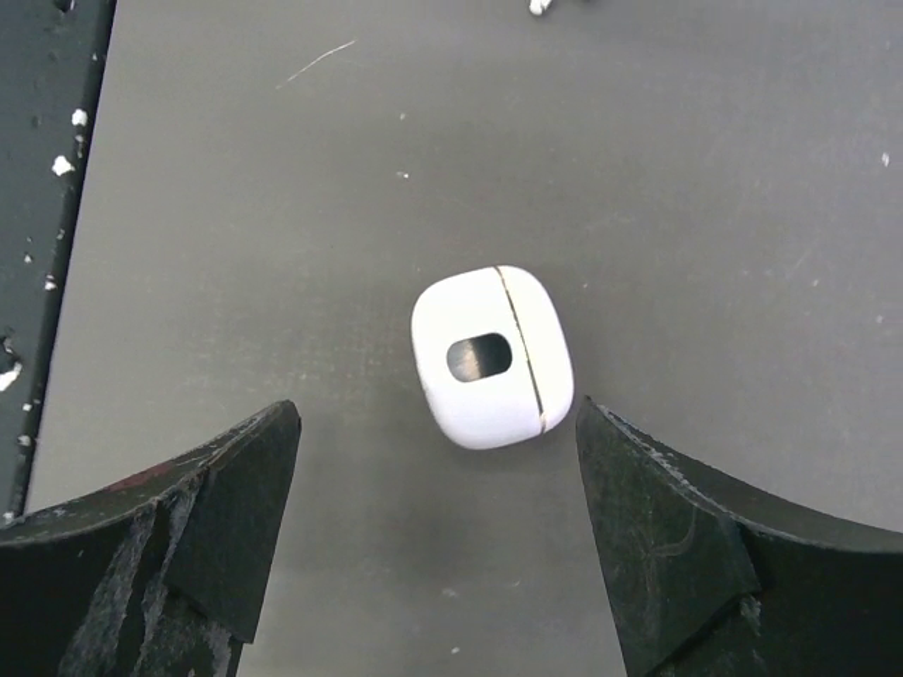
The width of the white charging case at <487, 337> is 44 mm.
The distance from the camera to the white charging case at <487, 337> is 159 mm.
